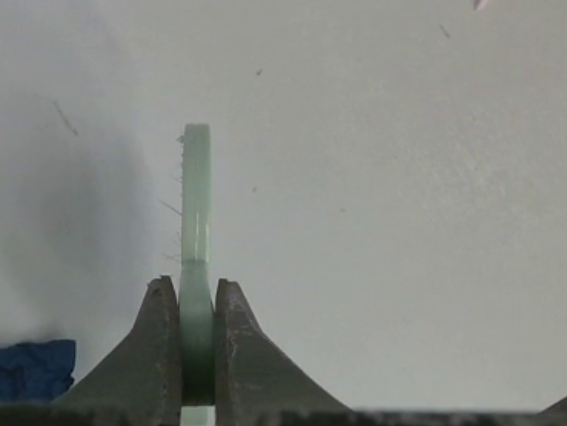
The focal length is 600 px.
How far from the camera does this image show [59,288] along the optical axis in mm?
358

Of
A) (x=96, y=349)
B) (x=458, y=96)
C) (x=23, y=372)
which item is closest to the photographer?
(x=23, y=372)

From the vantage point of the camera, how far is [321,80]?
1.233 ft

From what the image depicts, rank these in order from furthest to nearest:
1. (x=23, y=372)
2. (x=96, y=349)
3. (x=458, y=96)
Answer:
(x=458, y=96), (x=96, y=349), (x=23, y=372)

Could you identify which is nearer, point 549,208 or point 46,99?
point 46,99

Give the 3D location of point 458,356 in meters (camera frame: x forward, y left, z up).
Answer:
(0.394, -0.108, -0.089)

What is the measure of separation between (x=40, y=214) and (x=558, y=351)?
1.094 ft

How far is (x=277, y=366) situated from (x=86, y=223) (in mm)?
287

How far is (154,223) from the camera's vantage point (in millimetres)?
365

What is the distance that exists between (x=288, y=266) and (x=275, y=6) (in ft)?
0.521

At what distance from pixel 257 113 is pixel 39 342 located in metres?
0.194

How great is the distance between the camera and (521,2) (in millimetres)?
391

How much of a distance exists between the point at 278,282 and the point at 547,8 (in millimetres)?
236

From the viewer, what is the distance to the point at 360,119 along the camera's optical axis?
1.246ft

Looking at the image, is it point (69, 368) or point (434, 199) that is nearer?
point (69, 368)

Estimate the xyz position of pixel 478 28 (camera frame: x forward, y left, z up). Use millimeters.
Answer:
(388, -118, 114)

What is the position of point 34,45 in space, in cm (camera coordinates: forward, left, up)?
(35.1, 15.1, 10.2)

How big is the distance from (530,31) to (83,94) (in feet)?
0.910

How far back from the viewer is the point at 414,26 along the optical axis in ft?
1.254

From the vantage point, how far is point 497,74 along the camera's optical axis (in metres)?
0.390

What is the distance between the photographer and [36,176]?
35.4 cm

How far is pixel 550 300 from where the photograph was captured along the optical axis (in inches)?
15.76

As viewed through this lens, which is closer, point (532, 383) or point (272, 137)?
point (272, 137)
